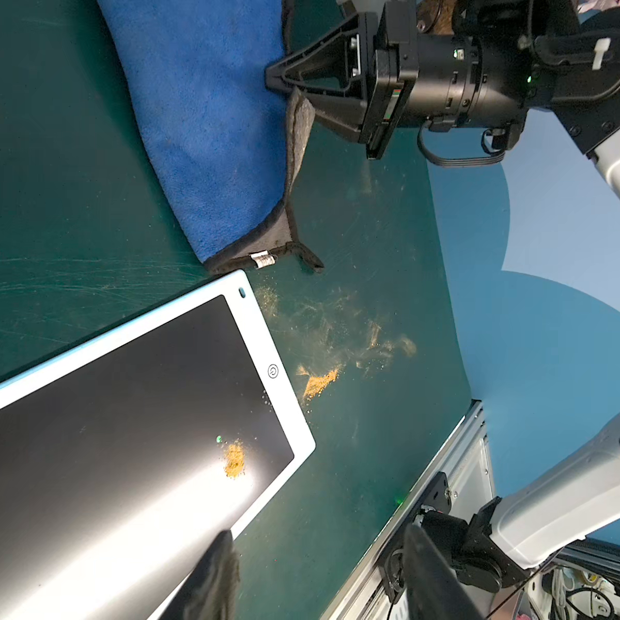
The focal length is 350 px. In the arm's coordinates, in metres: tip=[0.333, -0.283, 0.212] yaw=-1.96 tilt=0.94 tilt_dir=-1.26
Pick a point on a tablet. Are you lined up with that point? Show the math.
Tablet: at (49, 502)
Spot straight below the gripper: (107, 430)
Error right in the image ~ -0.029 m
Error up in the image ~ -0.036 m
Image right, in the arm's axes = (cos(yaw), sin(yaw)) = (cos(-1.96), sin(-1.96)) = (-0.379, -0.925)
Image up, in the arm's axes = (-sin(yaw), cos(yaw)) = (0.925, -0.379)
Move = error right * image right + error up * image up = -0.029 * (-0.379, -0.925) + (-0.036) * (0.925, -0.379) = (-0.022, 0.040) m
New position = tip + move = (0.333, -0.283) + (-0.022, 0.040) = (0.311, -0.243) m
Distance to move = sqrt((-0.022)**2 + 0.040**2) = 0.046 m
Lined up (within 0.02 m)? 0.046 >= 0.02, so no
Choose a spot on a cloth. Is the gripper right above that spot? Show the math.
Cloth: at (197, 52)
Spot straight below the gripper: (107, 430)
Error right in the image ~ 0.038 m
Error up in the image ~ 0.250 m
Image right, in the arm's axes = (cos(yaw), sin(yaw)) = (cos(-1.96), sin(-1.96)) = (-0.379, -0.925)
Image up, in the arm's axes = (-sin(yaw), cos(yaw)) = (0.925, -0.379)
Move = error right * image right + error up * image up = 0.038 * (-0.379, -0.925) + 0.250 * (0.925, -0.379) = (0.217, -0.130) m
New position = tip + move = (0.333, -0.283) + (0.217, -0.130) = (0.550, -0.413) m
Distance to move = sqrt(0.217**2 + (-0.130)**2) = 0.253 m
Lined up (within 0.02 m)? 0.253 >= 0.02, so no
